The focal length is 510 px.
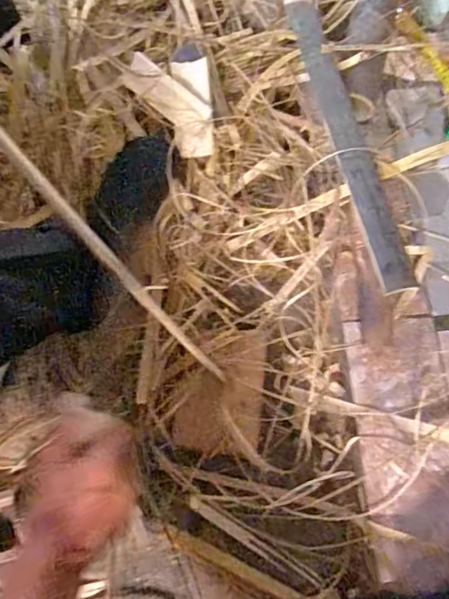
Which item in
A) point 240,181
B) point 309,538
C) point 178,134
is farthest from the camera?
point 240,181

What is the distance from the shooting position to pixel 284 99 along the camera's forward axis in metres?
0.81

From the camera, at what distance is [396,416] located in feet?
2.17

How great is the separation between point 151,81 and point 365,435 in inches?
22.51

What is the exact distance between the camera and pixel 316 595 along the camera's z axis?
629mm

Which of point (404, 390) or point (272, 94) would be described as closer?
point (404, 390)

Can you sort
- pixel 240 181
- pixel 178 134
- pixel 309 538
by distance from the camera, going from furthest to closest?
pixel 240 181 > pixel 178 134 > pixel 309 538

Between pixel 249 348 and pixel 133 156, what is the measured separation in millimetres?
320

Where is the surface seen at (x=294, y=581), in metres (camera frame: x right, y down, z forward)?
(0.088, 0.352, 0.640)

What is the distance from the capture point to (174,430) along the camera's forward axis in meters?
0.66

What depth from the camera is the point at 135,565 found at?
0.67 m

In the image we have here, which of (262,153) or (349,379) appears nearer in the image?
(349,379)

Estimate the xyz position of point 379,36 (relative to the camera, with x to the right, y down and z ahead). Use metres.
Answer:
(0.239, -0.407, 0.765)

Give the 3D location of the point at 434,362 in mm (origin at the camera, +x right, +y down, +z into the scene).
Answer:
(288, 86, 685)

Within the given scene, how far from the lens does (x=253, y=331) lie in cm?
71.1

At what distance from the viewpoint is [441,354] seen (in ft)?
2.24

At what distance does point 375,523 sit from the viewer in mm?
635

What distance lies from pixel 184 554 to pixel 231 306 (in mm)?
330

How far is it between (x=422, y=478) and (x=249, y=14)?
2.468 ft

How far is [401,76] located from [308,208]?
0.30 m

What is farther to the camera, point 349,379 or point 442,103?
point 442,103

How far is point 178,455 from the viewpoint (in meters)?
0.66

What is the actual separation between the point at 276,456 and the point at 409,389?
0.20 m
